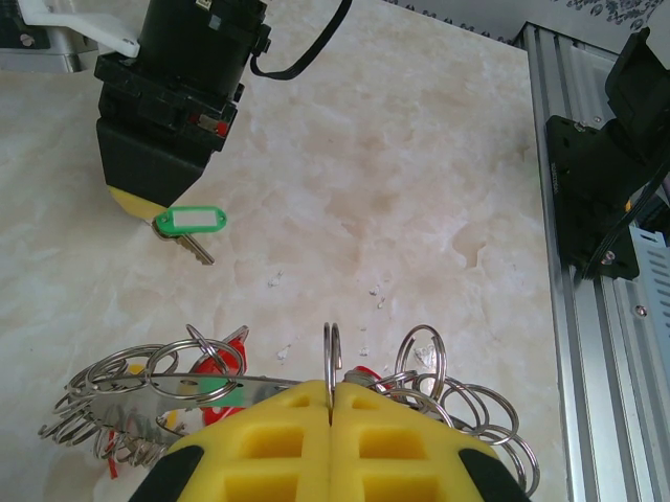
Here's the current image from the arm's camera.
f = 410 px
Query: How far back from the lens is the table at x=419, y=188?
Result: 14.3in
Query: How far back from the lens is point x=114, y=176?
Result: 9.1in
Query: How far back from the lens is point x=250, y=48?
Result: 8.2in
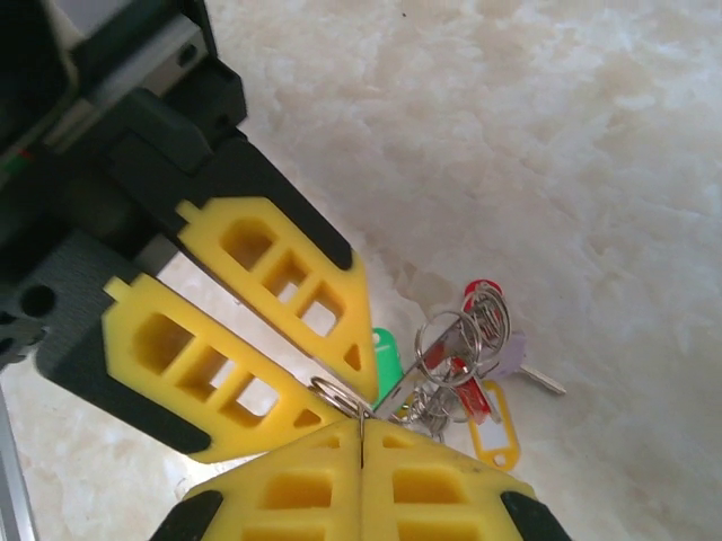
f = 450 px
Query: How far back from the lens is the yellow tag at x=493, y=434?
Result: 9.3in
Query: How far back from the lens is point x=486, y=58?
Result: 14.2in
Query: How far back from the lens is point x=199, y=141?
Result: 3.7in
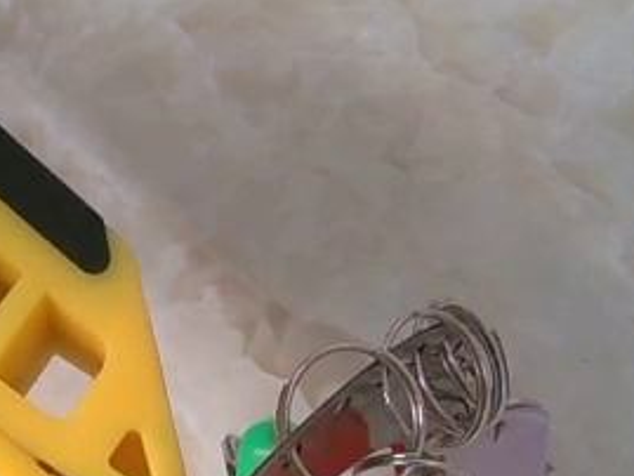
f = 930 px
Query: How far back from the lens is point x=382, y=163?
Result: 12.9in
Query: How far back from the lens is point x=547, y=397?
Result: 10.9in
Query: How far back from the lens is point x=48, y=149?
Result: 13.8in
